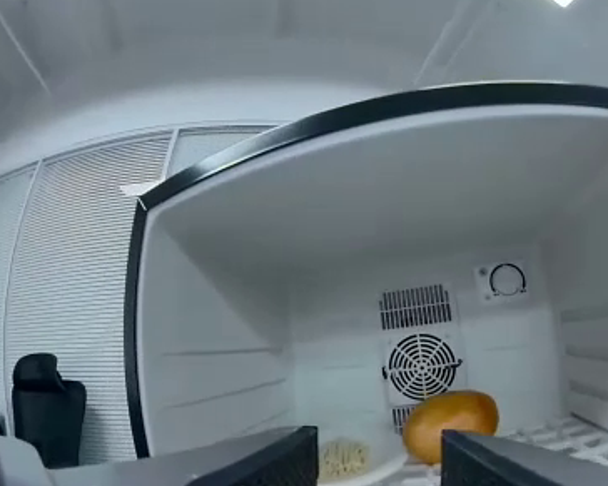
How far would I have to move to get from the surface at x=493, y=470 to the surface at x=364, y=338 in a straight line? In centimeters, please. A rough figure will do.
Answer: 26
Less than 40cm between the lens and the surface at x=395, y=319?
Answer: Yep.
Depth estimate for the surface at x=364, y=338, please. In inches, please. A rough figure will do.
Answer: 11
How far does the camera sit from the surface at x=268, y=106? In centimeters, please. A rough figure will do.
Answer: 164
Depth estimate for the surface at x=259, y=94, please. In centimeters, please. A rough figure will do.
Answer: 168
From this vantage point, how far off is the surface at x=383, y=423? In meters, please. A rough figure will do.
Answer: 0.24
